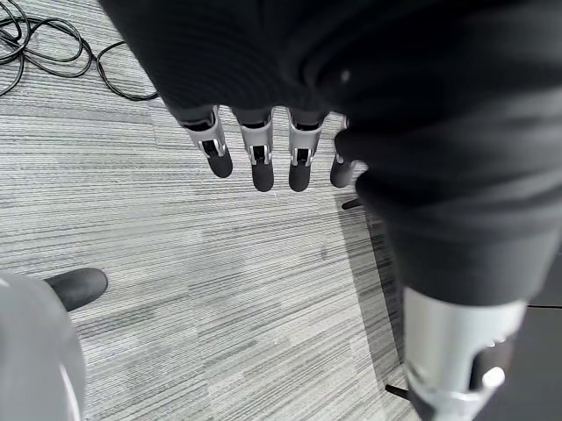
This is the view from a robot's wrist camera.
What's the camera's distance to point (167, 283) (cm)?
56.1 centimetres.
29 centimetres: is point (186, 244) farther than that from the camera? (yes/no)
Yes.
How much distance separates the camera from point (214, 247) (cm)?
63.1 centimetres.
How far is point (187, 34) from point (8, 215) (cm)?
57.6 centimetres.
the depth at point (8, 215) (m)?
0.441 metres.
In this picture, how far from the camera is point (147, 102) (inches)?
23.3 inches.
